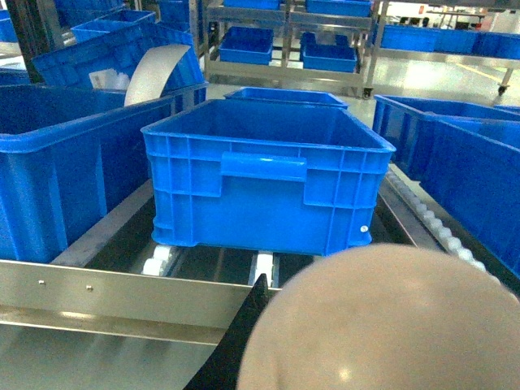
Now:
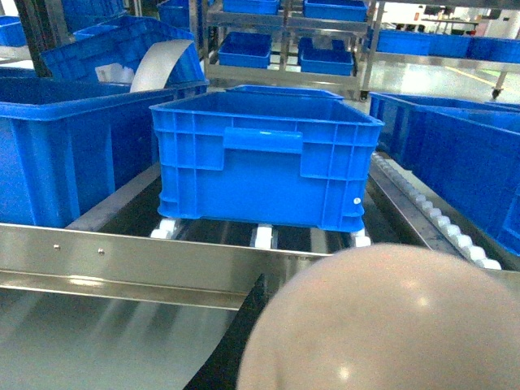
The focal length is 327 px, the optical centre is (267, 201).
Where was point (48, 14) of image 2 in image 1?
[40, 14]
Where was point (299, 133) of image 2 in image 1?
[303, 160]
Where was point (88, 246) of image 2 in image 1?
[75, 282]
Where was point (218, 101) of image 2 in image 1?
[217, 111]
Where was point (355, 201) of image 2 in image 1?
[362, 230]
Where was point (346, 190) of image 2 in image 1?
[353, 218]
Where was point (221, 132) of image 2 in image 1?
[218, 157]
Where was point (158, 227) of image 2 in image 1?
[152, 256]
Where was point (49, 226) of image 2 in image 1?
[33, 261]
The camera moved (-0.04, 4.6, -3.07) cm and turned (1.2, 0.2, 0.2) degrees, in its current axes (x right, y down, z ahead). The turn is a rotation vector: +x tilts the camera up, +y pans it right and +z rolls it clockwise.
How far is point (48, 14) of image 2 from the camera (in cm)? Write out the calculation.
Same point in image 1: (40, 14)
Lens distortion: small
With the camera's turn undone = (40, 14) rotated by (-1.2, -0.2, -0.2) degrees = (40, 23)
Shift in y = 23 - 14 = 9 px, too small to triangulate
Estimated depth: about 95.4 cm
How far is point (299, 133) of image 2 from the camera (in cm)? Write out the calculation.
Same point in image 1: (303, 160)
Lens distortion: small
With the camera's turn undone = (303, 160) rotated by (-1.2, -0.2, -0.2) degrees = (302, 167)
Shift in y = 167 - 133 = 34 px
Pixels from centre = 167 - 201 = -34 px
Depth = (focal length * move down - pixels from centre * move ahead) / shift = (327 * 4.6 - (-34) * (-3.07)) / 34 = (1504.2 - 104.38) / 34 = 1399.82 / 34 = 41.2 cm
